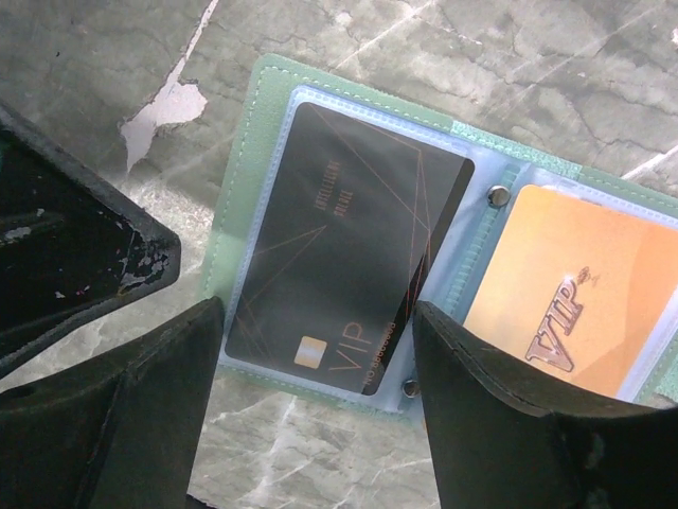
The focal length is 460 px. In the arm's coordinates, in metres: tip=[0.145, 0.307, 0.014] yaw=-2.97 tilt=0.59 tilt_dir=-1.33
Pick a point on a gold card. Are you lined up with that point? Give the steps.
Gold card: pixel (589, 264)
Where the gripper would land: (314, 304)
Error right in the image ~ 0.089 m
Error up in the image ~ 0.015 m
Image right, in the arm's axes = (cos(yaw), sin(yaw)) = (cos(-2.97), sin(-2.97)) = (-0.985, -0.171)
Image up, in the arm's axes = (-sin(yaw), cos(yaw)) = (0.171, -0.985)
Move = error right * image right + error up * image up = 0.089 * (-0.985, -0.171) + 0.015 * (0.171, -0.985) = (-0.085, -0.030) m
Goal = tip + move = (0.145, 0.307) + (-0.085, -0.030) = (0.060, 0.277) m
Distance to move = sqrt((-0.085)**2 + (-0.030)**2) = 0.090 m
Lined up (within 0.02 m)? 0.090 >= 0.02, so no
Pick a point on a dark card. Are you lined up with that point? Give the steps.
Dark card: pixel (368, 190)
Where the gripper would land: (314, 304)
Error right in the image ~ 0.017 m
Error up in the image ~ 0.039 m
Image right, in the arm's axes = (cos(yaw), sin(yaw)) = (cos(-2.97), sin(-2.97)) = (-0.985, -0.171)
Image up, in the arm's axes = (-sin(yaw), cos(yaw)) = (0.171, -0.985)
Move = error right * image right + error up * image up = 0.017 * (-0.985, -0.171) + 0.039 * (0.171, -0.985) = (-0.010, -0.041) m
Goal = tip + move = (0.145, 0.307) + (-0.010, -0.041) = (0.135, 0.266) m
Distance to move = sqrt((-0.010)**2 + (-0.041)**2) = 0.042 m
Lined up (within 0.02 m)? 0.042 >= 0.02, so no
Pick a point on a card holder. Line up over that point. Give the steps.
Card holder: pixel (287, 85)
Where the gripper would land: (314, 304)
Error right in the image ~ -0.008 m
Error up in the image ~ 0.069 m
Image right, in the arm's axes = (cos(yaw), sin(yaw)) = (cos(-2.97), sin(-2.97)) = (-0.985, -0.171)
Image up, in the arm's axes = (-sin(yaw), cos(yaw)) = (0.171, -0.985)
Move = error right * image right + error up * image up = -0.008 * (-0.985, -0.171) + 0.069 * (0.171, -0.985) = (0.020, -0.067) m
Goal = tip + move = (0.145, 0.307) + (0.020, -0.067) = (0.165, 0.240) m
Distance to move = sqrt(0.020**2 + (-0.067)**2) = 0.070 m
Already lined up (within 0.02 m)? 0.070 >= 0.02, so no
